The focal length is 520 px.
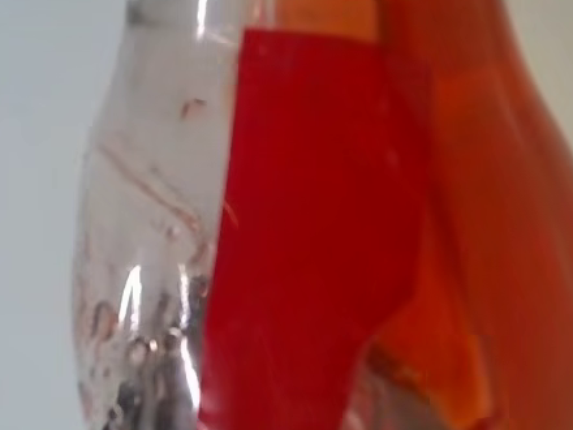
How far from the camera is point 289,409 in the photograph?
77mm

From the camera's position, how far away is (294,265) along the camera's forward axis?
21.2cm

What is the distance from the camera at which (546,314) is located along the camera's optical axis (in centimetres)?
21.6

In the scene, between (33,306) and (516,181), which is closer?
(516,181)

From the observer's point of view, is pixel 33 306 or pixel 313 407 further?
pixel 33 306

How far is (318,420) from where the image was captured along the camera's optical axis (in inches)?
2.96

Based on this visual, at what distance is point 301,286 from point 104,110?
0.200 m

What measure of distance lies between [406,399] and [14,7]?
36.1 cm

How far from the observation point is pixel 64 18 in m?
0.335

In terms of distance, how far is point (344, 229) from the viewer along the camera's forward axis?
0.735 ft

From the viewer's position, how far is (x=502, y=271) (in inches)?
8.62

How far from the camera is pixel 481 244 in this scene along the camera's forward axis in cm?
22.1

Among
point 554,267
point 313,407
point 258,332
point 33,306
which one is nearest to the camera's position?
point 313,407

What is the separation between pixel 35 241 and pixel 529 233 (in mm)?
296

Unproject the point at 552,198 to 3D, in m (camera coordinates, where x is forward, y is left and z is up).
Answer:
(0.222, -0.112, 0.007)

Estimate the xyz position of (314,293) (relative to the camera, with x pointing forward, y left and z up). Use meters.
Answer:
(0.205, -0.011, -0.032)

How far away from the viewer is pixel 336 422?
7.5 cm

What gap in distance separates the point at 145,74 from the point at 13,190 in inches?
6.04

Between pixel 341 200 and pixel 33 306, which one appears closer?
pixel 341 200

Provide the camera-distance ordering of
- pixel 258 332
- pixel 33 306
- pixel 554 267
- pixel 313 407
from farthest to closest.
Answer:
pixel 33 306 → pixel 554 267 → pixel 258 332 → pixel 313 407

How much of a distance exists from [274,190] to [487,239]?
93 mm

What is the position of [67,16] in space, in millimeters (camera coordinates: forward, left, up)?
(335, 145, 132)

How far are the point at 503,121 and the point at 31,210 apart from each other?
289mm
